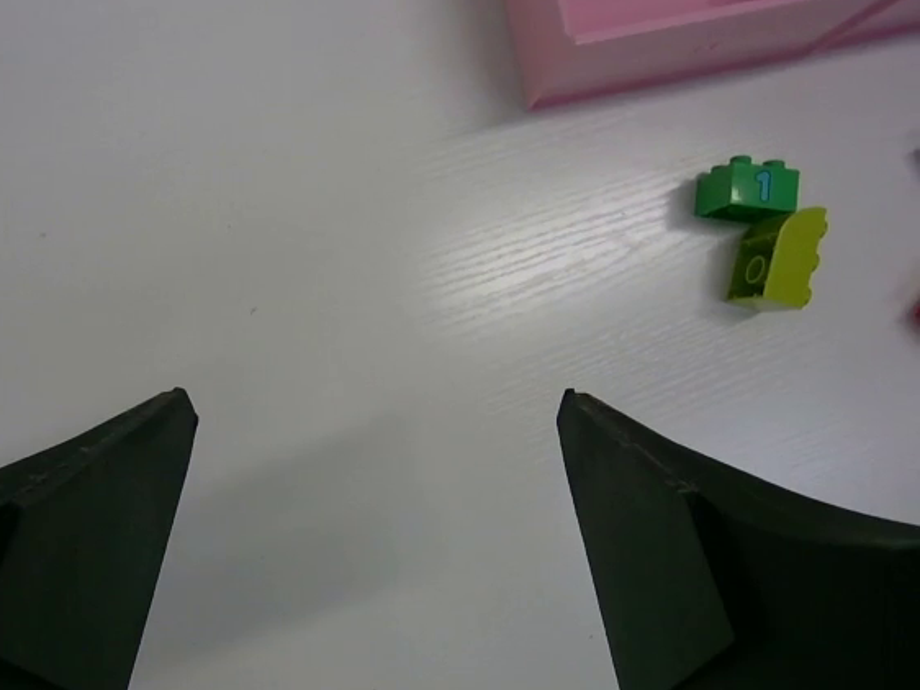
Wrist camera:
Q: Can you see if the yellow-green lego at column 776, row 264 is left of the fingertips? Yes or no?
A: No
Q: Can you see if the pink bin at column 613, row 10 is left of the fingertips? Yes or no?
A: No
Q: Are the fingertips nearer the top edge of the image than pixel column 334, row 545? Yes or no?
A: Yes
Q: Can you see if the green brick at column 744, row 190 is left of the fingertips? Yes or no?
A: No
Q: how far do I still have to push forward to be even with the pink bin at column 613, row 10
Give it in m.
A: 0.236 metres
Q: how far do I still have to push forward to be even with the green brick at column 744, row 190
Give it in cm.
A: 14.5 centimetres
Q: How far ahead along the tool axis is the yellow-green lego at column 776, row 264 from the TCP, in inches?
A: 4.7 inches
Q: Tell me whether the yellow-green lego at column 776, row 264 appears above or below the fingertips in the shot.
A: Above
